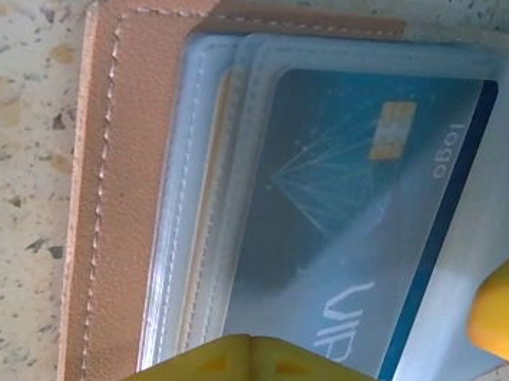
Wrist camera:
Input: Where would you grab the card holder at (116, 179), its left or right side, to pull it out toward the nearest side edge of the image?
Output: Left.
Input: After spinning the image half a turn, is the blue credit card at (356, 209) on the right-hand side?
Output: No.
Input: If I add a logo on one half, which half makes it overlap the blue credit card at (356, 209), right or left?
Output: Right.
